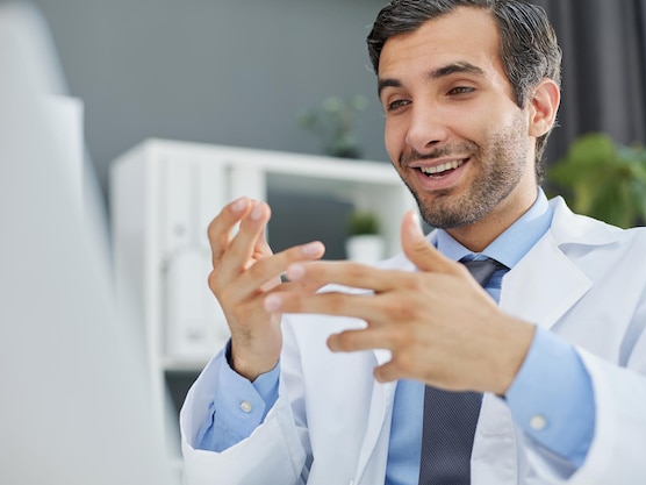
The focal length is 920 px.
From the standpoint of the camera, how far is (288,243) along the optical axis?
3.87 metres

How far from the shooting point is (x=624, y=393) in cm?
91

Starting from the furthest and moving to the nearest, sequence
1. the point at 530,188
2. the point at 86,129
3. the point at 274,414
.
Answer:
the point at 86,129, the point at 530,188, the point at 274,414

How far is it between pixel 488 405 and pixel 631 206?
2059mm

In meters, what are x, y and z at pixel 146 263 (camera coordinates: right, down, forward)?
(-0.59, 0.07, 3.08)

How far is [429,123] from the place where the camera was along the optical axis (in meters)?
1.46

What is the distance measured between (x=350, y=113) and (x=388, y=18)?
2.33 metres

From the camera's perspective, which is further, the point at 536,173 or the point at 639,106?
the point at 639,106

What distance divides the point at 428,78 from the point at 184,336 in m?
1.78

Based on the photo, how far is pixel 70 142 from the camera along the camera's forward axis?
2.85 m

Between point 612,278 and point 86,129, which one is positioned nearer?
point 612,278

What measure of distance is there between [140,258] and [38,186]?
2.81 m

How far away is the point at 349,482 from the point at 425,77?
0.64m

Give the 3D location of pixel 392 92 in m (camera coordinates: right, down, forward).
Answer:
(0.12, -0.25, 1.54)

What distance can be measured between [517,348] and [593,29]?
124 inches

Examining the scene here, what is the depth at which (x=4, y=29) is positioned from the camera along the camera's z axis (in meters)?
0.42

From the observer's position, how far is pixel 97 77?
11.9 ft

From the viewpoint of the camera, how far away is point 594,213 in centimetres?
318

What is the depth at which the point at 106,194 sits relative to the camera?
3590mm

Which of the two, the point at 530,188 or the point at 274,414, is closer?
the point at 274,414

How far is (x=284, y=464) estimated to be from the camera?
1.32m

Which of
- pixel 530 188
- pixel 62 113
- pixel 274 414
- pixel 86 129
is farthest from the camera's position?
pixel 86 129

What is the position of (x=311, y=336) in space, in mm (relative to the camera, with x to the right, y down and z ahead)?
(-18, 156, 1529)
